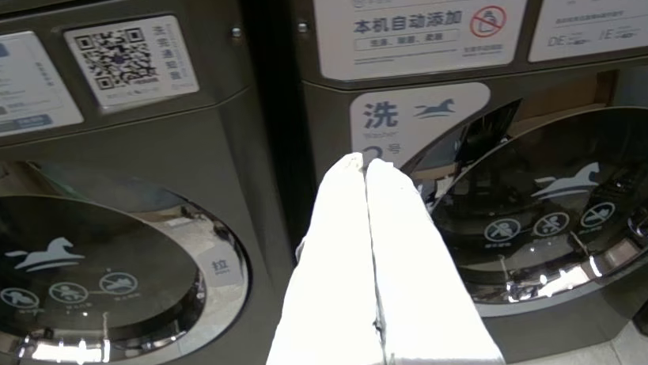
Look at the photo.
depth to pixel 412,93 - 56.4 cm
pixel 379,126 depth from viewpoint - 59.8 cm
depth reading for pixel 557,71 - 55.8 cm
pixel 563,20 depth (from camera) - 51.0 cm
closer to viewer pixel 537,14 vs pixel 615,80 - pixel 537,14
